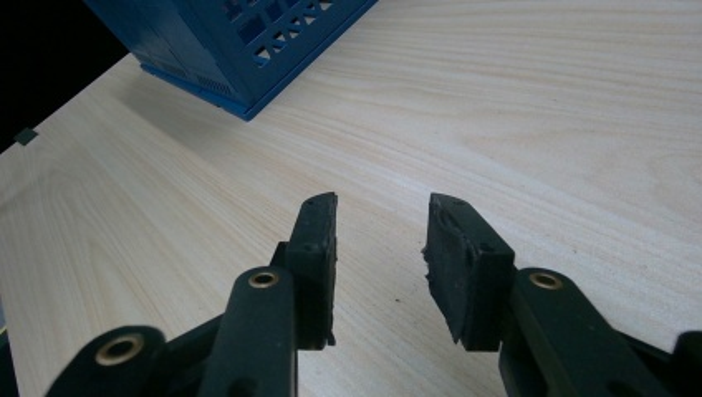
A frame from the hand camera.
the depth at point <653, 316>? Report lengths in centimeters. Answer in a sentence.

Judging by eye, point <653, 316> is 11.3 centimetres from the camera.

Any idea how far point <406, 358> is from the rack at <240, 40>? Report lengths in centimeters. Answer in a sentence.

A straight line from point <406, 358> to the rack at <240, 40> would be 21.7 centimetres long.

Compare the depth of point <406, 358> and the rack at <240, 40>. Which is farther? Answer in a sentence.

Between the rack at <240, 40> and point <406, 358>, the one that lies farther from the camera is the rack at <240, 40>.

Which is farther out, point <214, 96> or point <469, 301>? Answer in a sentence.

Between point <214, 96> and point <469, 301>, the more distant from the lens is point <214, 96>.

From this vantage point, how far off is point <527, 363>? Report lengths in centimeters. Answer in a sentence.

The camera sees point <527, 363> at a depth of 6.5 centimetres.

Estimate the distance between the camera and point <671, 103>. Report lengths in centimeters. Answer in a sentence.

The z-distance from the camera to point <671, 103> is 15.4 centimetres.

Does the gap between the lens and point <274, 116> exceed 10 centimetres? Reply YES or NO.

YES

